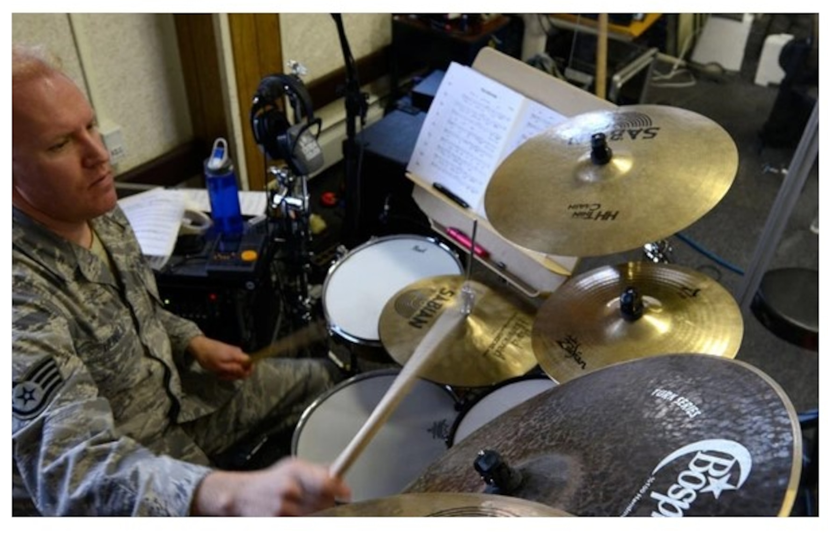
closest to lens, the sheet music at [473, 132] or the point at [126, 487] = The point at [126, 487]
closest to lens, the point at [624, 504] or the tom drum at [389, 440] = The point at [624, 504]
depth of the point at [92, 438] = 135.1 centimetres
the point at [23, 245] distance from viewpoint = 149.5 centimetres
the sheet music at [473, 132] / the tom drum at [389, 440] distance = 72.6 centimetres
